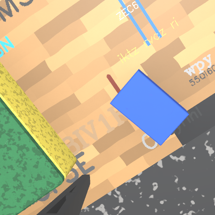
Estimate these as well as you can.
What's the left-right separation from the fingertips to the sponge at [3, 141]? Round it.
10 cm to the left
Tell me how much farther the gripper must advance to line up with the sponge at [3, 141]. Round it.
about 3 cm
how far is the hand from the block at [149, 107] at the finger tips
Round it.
about 6 cm
